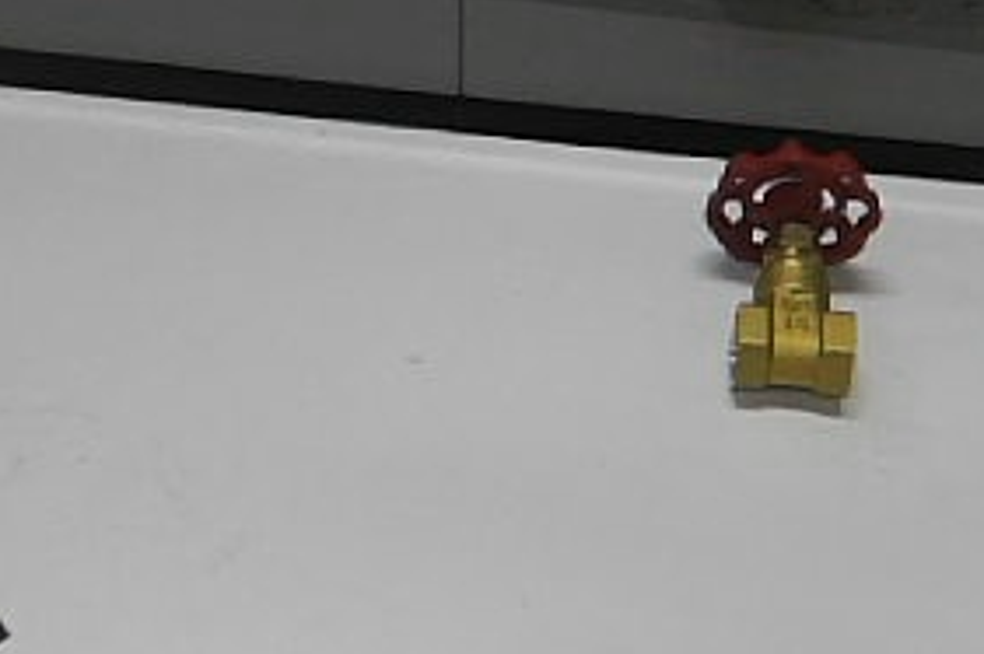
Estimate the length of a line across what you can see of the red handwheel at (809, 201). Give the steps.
Real size: about 5.0 cm
Edges: (709, 201), (877, 201)
Size in pixels = 877 - 709 = 168 px
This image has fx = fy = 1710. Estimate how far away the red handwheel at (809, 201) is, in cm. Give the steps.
Distance = focal length * real size / size in pixels = 1710 * 5.0 / 168 = 50.9 cm
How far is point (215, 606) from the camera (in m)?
0.415
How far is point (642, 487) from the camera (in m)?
0.462
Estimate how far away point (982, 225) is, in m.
0.566
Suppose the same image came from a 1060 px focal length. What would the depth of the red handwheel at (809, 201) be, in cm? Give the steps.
Distance = focal length * real size / size in pixels = 1060 * 5.0 / 168 = 31.5 cm
